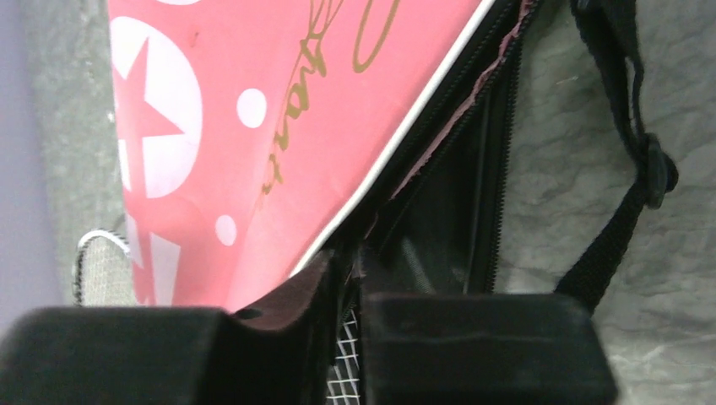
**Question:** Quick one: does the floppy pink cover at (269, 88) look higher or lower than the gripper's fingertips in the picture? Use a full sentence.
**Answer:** The floppy pink cover at (269, 88) is higher in the picture.

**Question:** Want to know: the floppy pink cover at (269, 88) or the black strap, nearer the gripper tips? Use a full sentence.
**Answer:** The jaws are nearer to one of the floppy pink cover and the black strap, namely the floppy pink cover.

